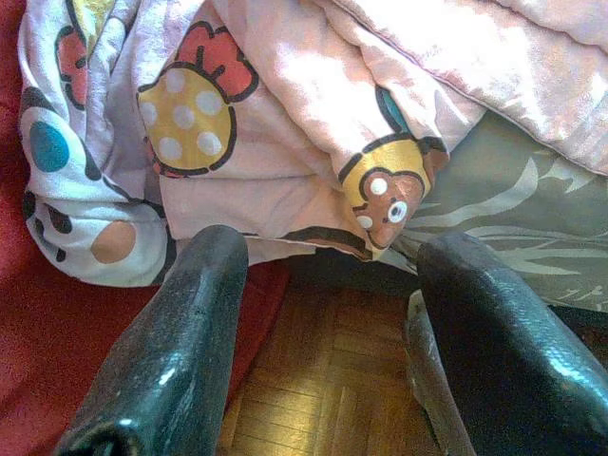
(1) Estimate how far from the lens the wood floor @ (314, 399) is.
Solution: Approximately 59.2 centimetres.
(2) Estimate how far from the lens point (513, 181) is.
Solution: Approximately 25.4 centimetres.
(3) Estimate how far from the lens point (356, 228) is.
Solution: Approximately 24.9 centimetres.
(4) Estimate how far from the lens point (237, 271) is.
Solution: Approximately 8.9 centimetres.
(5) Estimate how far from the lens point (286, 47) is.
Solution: Approximately 21.2 centimetres.
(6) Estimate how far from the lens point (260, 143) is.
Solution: Approximately 23.7 centimetres.
